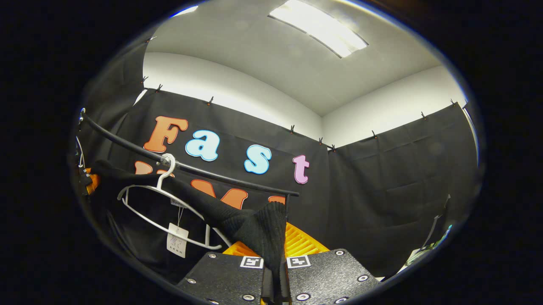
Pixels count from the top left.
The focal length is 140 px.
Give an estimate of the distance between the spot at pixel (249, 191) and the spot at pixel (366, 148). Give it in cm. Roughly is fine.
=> Estimated: 127 centimeters.
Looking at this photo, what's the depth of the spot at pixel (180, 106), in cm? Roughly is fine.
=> It's about 89 centimeters away.
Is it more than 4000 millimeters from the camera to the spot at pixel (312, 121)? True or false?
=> false
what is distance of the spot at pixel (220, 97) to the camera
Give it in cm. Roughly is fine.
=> Its depth is about 161 centimeters.
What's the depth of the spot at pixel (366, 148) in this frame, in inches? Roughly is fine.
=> It's 47 inches away.
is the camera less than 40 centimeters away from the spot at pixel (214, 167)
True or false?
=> false
